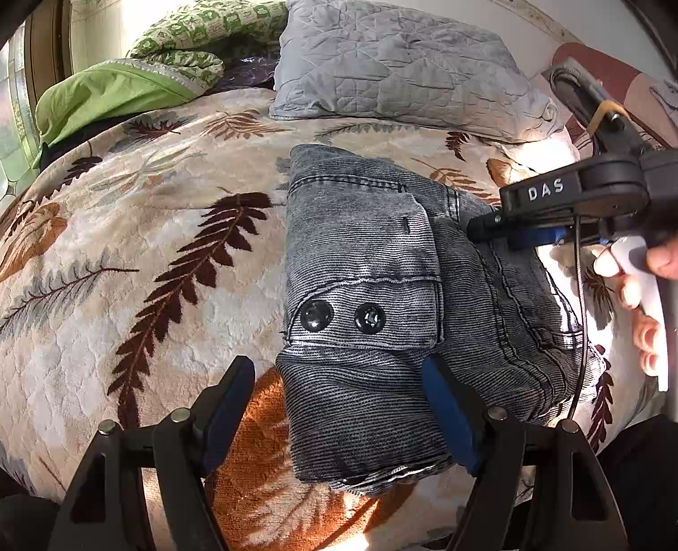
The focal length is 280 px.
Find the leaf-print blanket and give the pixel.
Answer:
(135, 247)

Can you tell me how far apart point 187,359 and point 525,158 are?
675 millimetres

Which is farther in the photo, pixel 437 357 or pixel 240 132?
pixel 240 132

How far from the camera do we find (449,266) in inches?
5.57

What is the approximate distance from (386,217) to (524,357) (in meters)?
0.108

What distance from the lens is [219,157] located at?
0.988 ft

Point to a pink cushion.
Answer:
(606,64)

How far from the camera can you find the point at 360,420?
3.64 inches

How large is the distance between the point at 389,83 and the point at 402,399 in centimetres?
50.1

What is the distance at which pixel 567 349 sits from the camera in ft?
0.411

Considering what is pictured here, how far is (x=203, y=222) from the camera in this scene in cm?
21.5

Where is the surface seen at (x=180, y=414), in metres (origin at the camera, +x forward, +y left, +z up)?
(0.066, 0.048, -0.042)

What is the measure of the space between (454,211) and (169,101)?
0.547 metres

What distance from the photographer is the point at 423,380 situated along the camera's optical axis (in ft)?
0.330

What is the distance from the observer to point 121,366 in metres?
0.122

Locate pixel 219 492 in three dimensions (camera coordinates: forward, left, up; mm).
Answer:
(98, 61, -110)

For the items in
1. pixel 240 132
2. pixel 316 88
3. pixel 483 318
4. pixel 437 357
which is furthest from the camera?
pixel 316 88

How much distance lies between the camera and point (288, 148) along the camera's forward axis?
338mm

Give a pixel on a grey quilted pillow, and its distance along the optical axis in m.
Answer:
[394, 64], 0.389 m

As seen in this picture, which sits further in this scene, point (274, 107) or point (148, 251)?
point (274, 107)
